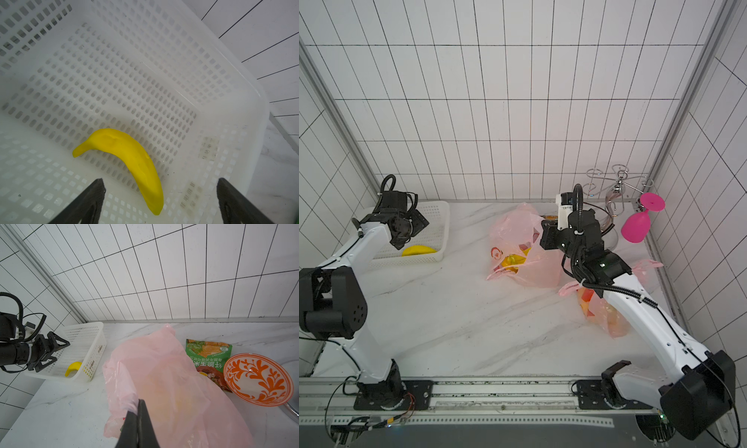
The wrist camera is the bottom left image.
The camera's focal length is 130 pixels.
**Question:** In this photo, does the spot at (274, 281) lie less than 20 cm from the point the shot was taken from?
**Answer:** No.

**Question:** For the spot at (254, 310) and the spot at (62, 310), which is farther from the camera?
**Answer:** The spot at (62, 310) sits farther back.

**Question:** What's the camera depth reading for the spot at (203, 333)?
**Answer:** Somewhere near 48.0 cm.

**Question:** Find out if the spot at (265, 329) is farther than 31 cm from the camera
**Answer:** Yes.

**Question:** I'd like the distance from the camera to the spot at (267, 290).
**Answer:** Roughly 40.3 cm.

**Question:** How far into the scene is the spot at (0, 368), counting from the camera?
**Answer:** Approximately 47.4 cm.

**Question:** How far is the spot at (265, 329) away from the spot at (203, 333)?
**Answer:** The distance is about 17.2 cm.

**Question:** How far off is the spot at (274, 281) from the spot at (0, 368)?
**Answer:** Roughly 101.9 cm.

